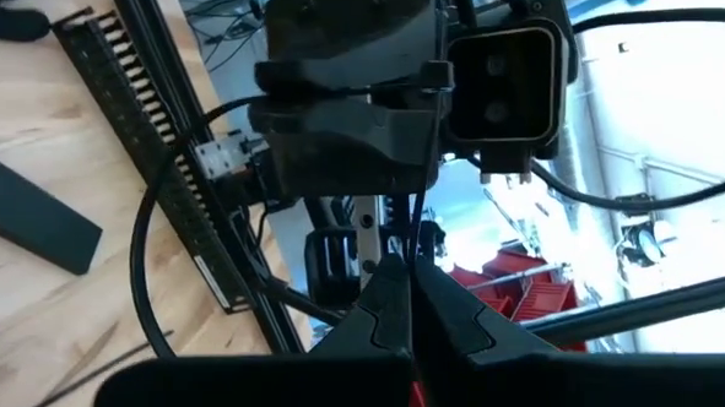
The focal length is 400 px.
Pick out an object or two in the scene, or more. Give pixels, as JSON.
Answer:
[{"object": "thin black strap", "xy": [418, 207]}]

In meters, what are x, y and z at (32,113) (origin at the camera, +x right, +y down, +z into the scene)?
(-0.299, -0.082, 0.364)

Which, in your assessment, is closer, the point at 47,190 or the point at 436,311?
the point at 436,311

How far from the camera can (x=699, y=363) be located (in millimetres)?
35

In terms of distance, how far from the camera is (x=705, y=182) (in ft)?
8.601

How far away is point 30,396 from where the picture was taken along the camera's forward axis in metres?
0.298

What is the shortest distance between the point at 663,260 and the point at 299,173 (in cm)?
379.1

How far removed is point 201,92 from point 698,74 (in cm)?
306.0

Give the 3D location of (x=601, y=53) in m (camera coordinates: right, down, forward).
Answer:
(2.051, -1.288, 3.322)

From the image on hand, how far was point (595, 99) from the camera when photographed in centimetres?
356.9

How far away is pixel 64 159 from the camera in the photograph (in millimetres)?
382

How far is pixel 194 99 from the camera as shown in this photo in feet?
1.994

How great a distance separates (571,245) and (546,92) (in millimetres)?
4015

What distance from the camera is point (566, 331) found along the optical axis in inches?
23.08

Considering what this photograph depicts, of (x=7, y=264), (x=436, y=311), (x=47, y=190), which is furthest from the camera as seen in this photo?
(x=47, y=190)

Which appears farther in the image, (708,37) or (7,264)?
(708,37)

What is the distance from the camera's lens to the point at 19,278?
12.36 inches

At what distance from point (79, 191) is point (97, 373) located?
170 millimetres
